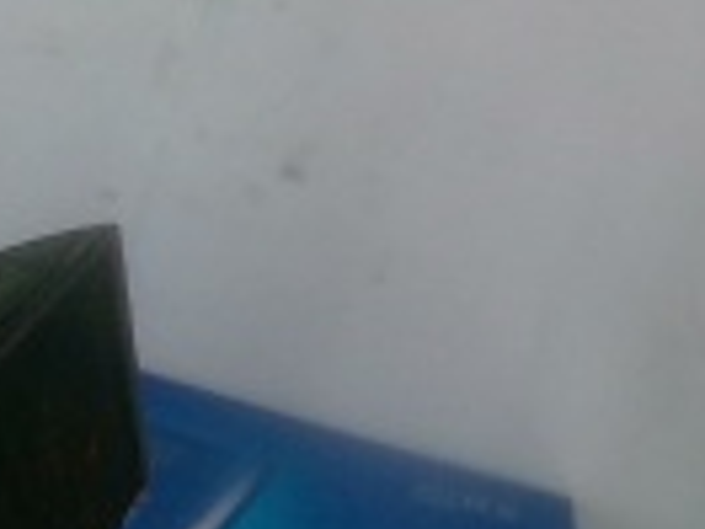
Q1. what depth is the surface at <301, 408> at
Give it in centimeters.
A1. 38.4 cm, roughly.

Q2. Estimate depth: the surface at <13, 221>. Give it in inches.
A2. The depth is 15.2 in.

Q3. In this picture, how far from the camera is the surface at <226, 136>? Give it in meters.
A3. That's 0.371 m.

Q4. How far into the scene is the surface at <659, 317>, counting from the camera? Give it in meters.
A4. The camera is 0.365 m from the surface at <659, 317>.

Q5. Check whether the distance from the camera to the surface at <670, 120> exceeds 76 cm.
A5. No

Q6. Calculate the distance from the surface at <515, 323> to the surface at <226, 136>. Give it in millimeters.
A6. Around 108 mm, point to point.

